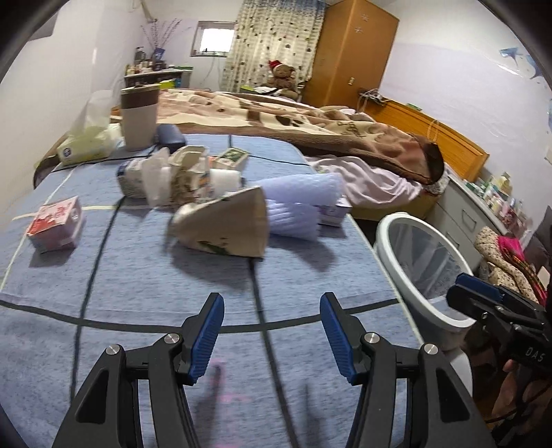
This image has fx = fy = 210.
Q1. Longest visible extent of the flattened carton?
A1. 9.2 cm.

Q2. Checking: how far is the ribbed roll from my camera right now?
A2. 22.6 cm.

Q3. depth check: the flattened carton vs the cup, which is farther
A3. The cup.

